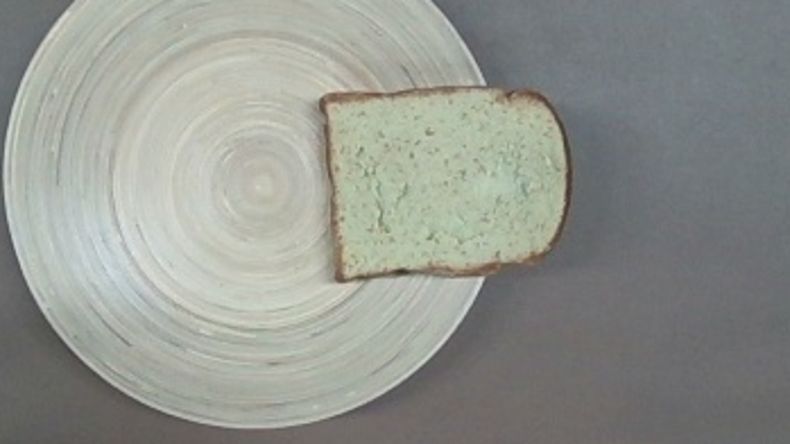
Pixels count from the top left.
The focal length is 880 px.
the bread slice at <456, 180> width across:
14.0 cm
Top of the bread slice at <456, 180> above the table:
6.5 cm
